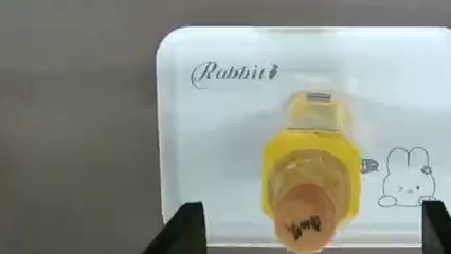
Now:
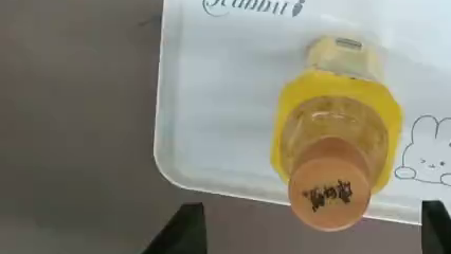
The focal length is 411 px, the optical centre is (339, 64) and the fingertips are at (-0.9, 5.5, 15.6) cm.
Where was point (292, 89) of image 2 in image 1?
[272, 147]
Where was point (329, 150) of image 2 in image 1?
[303, 193]
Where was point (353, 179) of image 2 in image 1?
[321, 213]
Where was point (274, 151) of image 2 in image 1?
[264, 197]
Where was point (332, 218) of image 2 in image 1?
[309, 244]
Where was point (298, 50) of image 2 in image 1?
[278, 106]
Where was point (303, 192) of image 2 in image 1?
[285, 226]
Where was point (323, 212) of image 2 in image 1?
[302, 240]
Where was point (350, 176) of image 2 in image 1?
[319, 211]
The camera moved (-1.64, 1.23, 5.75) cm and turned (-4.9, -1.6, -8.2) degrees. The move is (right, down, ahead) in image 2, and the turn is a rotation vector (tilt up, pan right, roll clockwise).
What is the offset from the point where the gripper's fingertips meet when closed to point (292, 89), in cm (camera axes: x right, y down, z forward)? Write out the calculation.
In image 1: (272, 147)
Lens distortion: small
Without the rotation = (272, 147) rotated by (4.9, 1.6, 8.2) degrees = (276, 101)
Shift in x = 276 - 292 = -16 px
Pixels from centre = 276 - 339 = -63 px
Depth = (focal length * move right - pixels from centre * move ahead) / shift = (411 * (-1.64) - (-63) * 5.75) / (-16) = (-674.04 - (-362.25)) / (-16) = -311.79 / (-16) = 19.5 cm
Right of the camera = (x - centre x) * depth / focal length = (292 - 339) * 19.5 / 411 = -2.2 cm
Down from the camera = (y - centre y) * depth / focal length = (89 - 64) * 19.5 / 411 = 1.2 cm
Offset = (right, down, depth) - fingertips = (-2.2, 1.2, 19.5) - (-0.9, 5.5, 15.6) = (-1.3, -4.3, 3.9) cm
Would closing now pinch that exact spot? no
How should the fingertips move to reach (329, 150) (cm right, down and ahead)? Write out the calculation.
In image 1: (303, 193)
Lens distortion: small
Without the rotation = (303, 193) rotated by (4.9, 1.6, 8.2) degrees = (300, 150)
Shift in x = 300 - 329 = -29 px
Pixels from centre = 300 - 339 = -39 px
Depth = (focal length * move right - pixels from centre * move ahead) / shift = (411 * (-1.64) - (-39) * 5.75) / (-29) = (-674.04 - (-224.25)) / (-29) = -449.79 / (-29) = 15.5 cm
Right of the camera = (x - centre x) * depth / focal length = (329 - 339) * 15.5 / 411 = -0.4 cm
Down from the camera = (y - centre y) * depth / focal length = (150 - 64) * 15.5 / 411 = 3.2 cm
Offset = (right, down, depth) - fingertips = (-0.4, 3.2, 15.5) - (-0.9, 5.5, 15.6) = (0.5, -2.3, -0.1) cm
Would closing now pinch that exact spot? no
